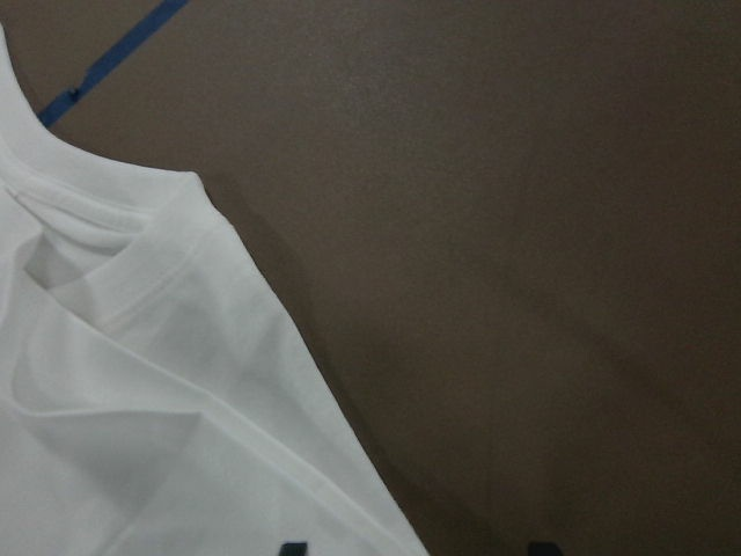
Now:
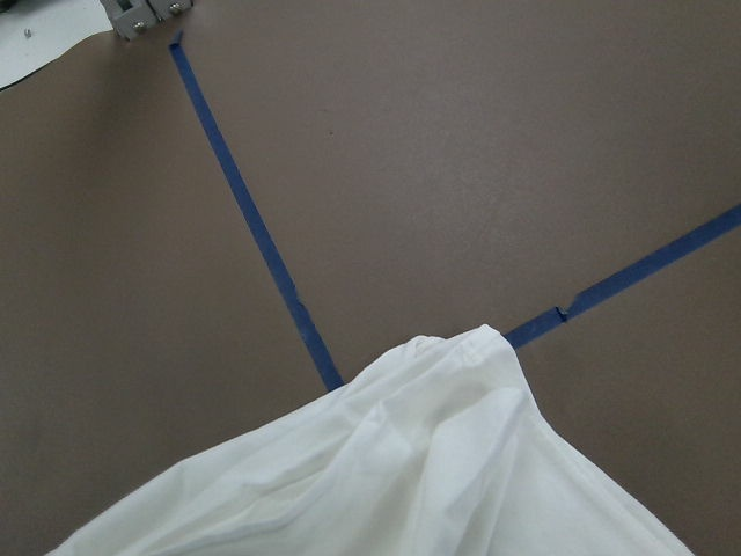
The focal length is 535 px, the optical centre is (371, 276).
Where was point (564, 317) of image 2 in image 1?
[75, 97]
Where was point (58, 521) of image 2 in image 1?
out of view
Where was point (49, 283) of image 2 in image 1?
out of view
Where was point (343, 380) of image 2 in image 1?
out of view
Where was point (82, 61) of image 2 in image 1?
out of view
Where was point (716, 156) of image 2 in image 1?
out of view
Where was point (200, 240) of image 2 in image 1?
out of view
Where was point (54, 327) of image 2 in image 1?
out of view
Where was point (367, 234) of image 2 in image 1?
out of view
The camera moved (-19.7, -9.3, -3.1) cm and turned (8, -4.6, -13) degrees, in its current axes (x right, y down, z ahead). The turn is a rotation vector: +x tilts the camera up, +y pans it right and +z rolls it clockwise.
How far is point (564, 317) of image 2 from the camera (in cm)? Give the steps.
Match in image 1: (75, 97)
Lens distortion: small
With the camera's turn undone = (75, 97) rotated by (-8, 4.6, 13) degrees = (175, 129)
Shift in x = 175 − 564 = -389 px
Pixels from centre = 175 − 371 = -196 px
Depth = (focal length × move right − pixels from centre × move ahead) / shift = (535 × (-19.7) − (-196) × (-3.1)) / (-389) = (-10539.5 − 607.6) / (-389) = -11147.1 / (-389) = 28.7 cm
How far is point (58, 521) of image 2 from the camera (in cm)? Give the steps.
Match in image 1: out of view, so can't triangulate
Depth by eye ≈ 29.7 cm
